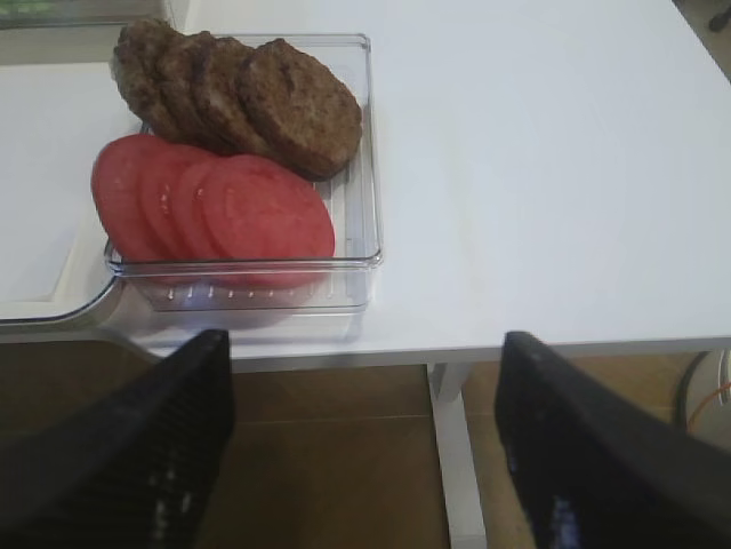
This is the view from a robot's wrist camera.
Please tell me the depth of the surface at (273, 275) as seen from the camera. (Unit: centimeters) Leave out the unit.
27.7
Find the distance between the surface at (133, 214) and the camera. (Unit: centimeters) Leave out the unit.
28.2
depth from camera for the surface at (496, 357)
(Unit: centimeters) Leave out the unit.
31.8
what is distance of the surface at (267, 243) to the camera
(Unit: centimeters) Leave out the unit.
29.3
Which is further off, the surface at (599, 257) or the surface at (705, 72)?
surface at (705, 72)
